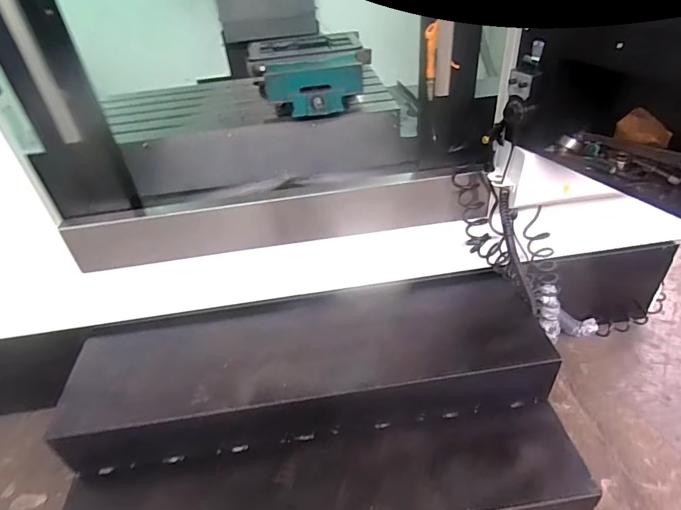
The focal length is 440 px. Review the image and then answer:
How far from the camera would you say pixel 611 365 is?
1.755 metres

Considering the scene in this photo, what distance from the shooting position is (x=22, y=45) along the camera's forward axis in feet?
3.217

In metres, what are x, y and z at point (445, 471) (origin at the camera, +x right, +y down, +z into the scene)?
(0.322, 0.665, 1.338)

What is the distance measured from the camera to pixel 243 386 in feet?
4.246

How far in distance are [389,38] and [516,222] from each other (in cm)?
159.7

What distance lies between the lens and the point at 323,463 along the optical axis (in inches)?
52.78

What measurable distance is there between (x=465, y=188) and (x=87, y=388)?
4.341 feet

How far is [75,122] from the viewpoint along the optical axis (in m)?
1.139

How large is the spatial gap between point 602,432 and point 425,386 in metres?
0.689

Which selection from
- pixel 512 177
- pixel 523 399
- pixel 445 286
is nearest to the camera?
pixel 512 177

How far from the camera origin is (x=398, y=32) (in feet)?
8.205

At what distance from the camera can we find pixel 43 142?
46.25 inches

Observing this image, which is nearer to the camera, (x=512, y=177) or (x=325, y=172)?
(x=512, y=177)

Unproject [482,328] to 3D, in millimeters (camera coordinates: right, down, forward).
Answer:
(485, 252, 1493)

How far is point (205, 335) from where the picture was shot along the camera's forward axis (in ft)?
4.486

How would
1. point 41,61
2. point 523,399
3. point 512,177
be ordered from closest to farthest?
1. point 41,61
2. point 512,177
3. point 523,399

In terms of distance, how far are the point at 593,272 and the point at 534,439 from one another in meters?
0.838

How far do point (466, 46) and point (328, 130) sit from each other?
0.536 meters

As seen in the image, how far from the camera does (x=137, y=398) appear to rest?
132.5cm

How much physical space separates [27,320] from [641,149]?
2.138 metres

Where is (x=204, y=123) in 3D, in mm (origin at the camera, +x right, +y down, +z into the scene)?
(-584, -566, 1880)

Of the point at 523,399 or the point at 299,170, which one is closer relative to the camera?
the point at 523,399
